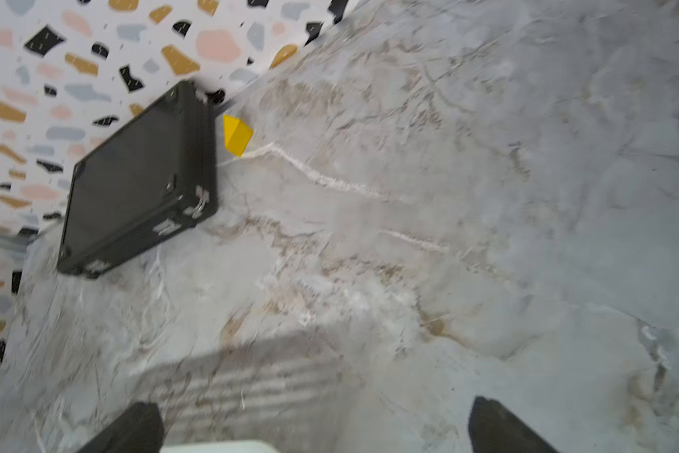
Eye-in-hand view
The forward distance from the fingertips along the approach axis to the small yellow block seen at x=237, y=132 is 15.7 in.
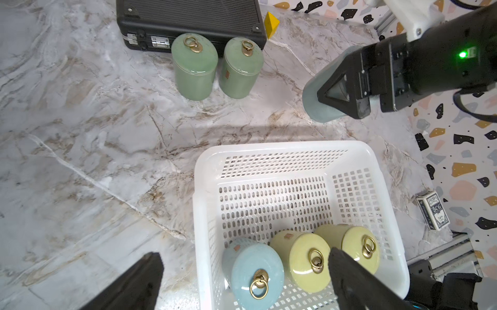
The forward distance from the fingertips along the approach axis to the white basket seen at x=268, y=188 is 9.6 in.
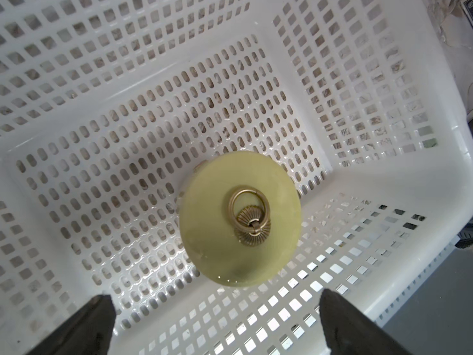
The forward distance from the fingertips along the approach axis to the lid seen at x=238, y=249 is 1.2 in.
